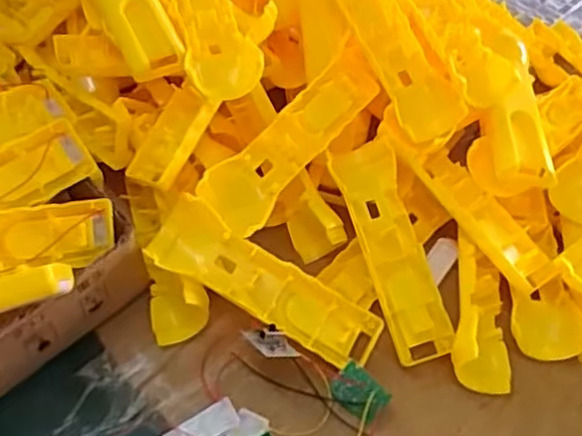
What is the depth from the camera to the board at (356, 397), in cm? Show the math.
Opposite edges: (338, 372), (379, 412)
True span across the view: about 3.7 cm
Apparent span = sqrt((379 - 338)^2 + (412 - 372)^2) = 57 px
Focal length: about 670 px
Distance from the camera = focal length * true span / apparent span = 670 * 3.7 / 57 = 43.5 cm
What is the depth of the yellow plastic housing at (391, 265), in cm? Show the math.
Opposite edges: (357, 149), (434, 359)
True span across the view: about 16.0 cm
Apparent span = sqrt((434 - 357)^2 + (359 - 149)^2) = 224 px
Distance from the camera = focal length * true span / apparent span = 670 * 16.0 / 224 = 47.9 cm
